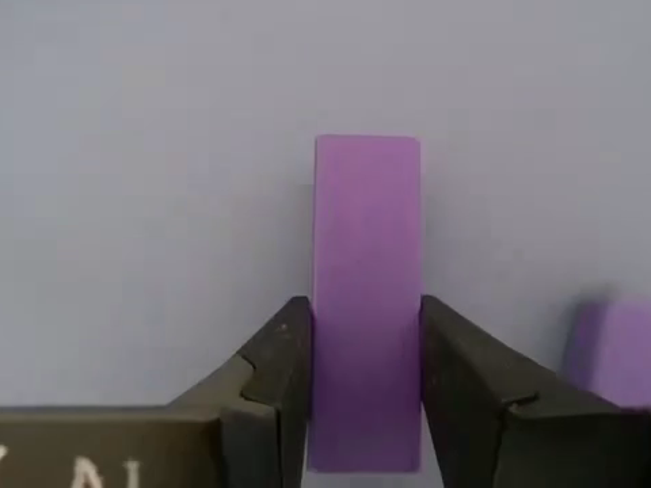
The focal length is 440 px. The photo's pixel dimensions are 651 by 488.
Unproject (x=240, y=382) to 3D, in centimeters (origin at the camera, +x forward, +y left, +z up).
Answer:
(6.5, 1.3, -2.1)

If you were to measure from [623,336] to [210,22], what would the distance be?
0.150 m

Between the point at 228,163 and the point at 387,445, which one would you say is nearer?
the point at 387,445

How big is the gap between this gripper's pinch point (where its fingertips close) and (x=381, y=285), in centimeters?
1.3

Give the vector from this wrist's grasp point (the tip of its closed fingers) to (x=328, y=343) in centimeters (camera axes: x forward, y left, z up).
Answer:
(-0.8, 0.8, -0.3)

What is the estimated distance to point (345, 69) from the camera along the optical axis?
0.457ft

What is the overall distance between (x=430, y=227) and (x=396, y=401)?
0.173 ft

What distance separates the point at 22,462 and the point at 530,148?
142 mm

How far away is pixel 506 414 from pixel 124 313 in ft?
0.331

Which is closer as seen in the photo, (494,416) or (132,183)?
(494,416)

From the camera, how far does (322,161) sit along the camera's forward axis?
0.355ft

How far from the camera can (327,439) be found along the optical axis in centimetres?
9.8

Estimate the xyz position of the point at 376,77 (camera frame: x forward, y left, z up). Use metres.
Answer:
(0.139, -0.016, 0.052)

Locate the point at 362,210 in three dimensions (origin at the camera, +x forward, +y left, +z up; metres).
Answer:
(0.106, -0.009, 0.008)

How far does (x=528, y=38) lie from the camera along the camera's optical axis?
14.4cm

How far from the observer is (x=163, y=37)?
140 millimetres

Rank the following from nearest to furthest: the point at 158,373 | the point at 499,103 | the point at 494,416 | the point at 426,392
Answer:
the point at 494,416, the point at 426,392, the point at 158,373, the point at 499,103

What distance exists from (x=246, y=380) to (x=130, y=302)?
0.229ft

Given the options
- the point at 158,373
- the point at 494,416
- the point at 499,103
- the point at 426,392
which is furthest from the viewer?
the point at 499,103

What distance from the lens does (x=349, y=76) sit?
5.47 inches

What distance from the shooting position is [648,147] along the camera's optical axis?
13.7 centimetres

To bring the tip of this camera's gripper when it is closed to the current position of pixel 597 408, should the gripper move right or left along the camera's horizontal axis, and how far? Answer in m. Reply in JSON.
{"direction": "right", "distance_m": 0.027}

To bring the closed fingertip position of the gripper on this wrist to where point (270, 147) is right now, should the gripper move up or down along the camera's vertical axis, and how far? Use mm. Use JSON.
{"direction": "up", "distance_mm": 49}

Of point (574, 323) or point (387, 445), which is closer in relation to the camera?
point (387, 445)

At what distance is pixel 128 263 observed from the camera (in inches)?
4.86

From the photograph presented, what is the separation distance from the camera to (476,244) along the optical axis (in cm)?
12.8

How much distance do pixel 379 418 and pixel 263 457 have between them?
0.166ft
